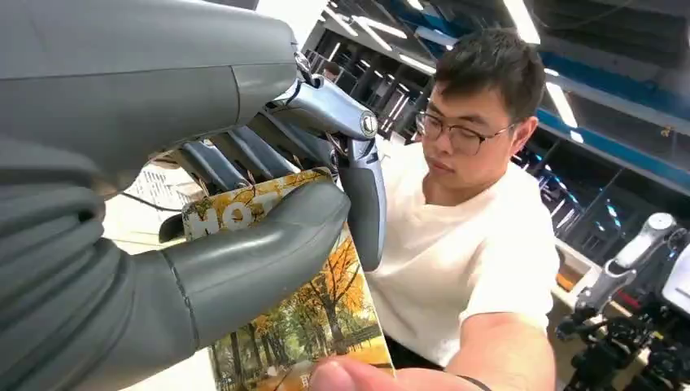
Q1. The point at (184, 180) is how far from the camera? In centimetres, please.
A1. 57

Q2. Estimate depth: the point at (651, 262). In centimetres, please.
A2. 139

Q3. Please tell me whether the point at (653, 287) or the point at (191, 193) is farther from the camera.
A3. point at (653, 287)

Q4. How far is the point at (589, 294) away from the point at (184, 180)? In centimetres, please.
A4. 170

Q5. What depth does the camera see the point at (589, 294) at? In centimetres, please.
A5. 152

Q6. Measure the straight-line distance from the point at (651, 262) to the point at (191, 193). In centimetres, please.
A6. 171

